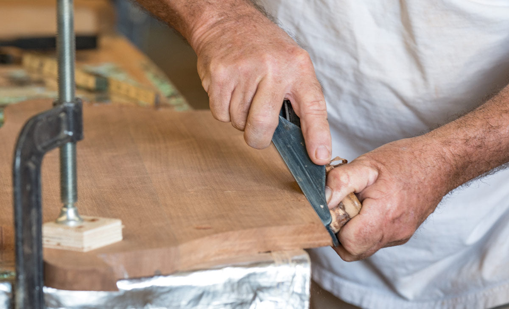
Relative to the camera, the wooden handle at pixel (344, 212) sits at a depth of 37.4 inches.
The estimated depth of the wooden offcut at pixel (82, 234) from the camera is 31.3 inches.
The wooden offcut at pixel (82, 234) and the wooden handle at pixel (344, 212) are 12.2 inches apart.
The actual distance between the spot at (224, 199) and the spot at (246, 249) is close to 3.7 inches.
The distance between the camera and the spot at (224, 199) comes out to 36.5 inches.
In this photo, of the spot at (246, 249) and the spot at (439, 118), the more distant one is the spot at (439, 118).
